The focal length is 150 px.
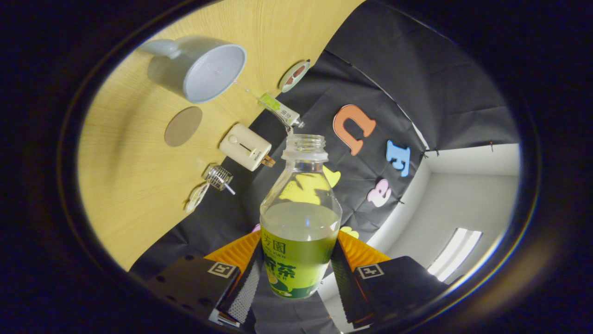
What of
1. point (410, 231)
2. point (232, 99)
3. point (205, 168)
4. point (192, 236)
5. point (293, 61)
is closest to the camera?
point (232, 99)

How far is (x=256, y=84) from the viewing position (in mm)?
386

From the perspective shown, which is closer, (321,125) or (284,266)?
(284,266)

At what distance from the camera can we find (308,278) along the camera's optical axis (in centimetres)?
9.7

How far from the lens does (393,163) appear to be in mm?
1043

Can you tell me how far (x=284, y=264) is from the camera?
0.094 metres

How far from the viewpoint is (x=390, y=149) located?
3.328 ft

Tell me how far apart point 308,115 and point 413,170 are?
115.9 cm

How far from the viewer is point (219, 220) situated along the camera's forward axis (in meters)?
0.773

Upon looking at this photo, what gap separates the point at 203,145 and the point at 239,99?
8.15 inches

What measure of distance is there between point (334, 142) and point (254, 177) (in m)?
0.526

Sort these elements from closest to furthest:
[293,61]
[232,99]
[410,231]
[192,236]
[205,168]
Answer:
[232,99], [293,61], [205,168], [192,236], [410,231]

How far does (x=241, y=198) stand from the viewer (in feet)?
2.615

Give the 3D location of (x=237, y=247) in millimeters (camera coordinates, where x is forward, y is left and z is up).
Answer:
(96, 51, -70)

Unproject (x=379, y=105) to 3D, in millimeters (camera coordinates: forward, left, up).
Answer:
(896, -586, 545)

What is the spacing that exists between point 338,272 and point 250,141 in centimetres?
47.8

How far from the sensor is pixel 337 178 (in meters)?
0.945

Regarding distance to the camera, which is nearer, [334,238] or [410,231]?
[334,238]

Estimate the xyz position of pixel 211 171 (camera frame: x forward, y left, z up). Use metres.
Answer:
(0.539, 0.372, -0.009)

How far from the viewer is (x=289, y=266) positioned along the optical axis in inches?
3.66

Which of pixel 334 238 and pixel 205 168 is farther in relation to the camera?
pixel 205 168

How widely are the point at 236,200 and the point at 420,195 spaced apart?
6.094 feet

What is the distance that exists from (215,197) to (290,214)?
32.74 inches
